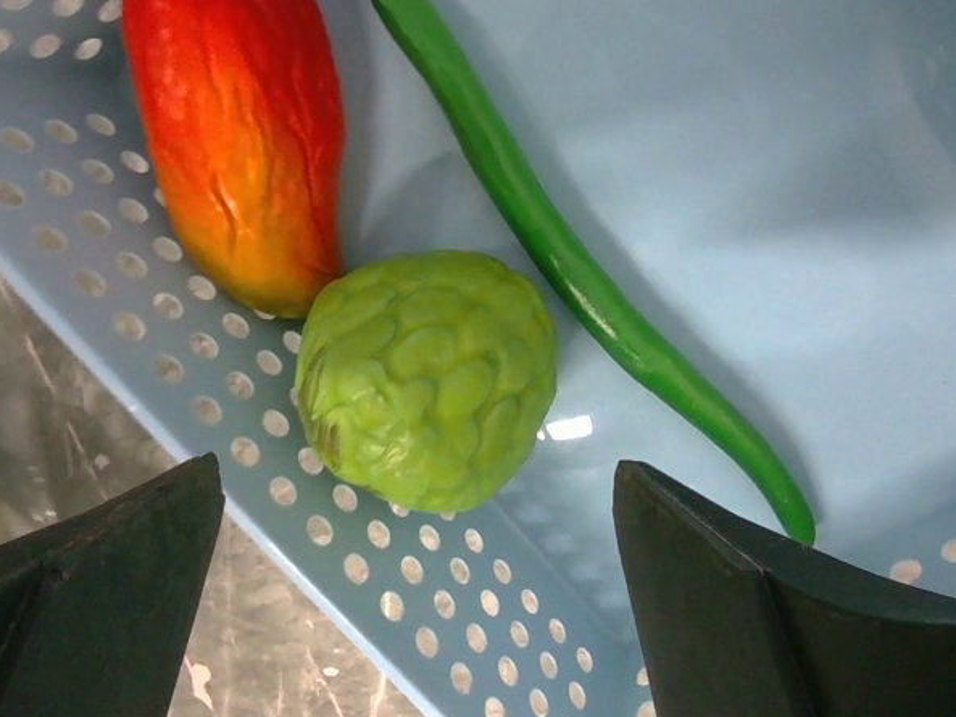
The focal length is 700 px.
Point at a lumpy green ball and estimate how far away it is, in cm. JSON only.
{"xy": [426, 379], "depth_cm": 16.6}
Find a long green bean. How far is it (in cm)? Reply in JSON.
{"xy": [595, 306], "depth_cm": 20.0}
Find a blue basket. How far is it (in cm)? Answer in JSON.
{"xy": [394, 596], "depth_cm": 20.0}
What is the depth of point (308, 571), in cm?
18.3
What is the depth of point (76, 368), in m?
0.29
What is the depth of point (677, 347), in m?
0.21
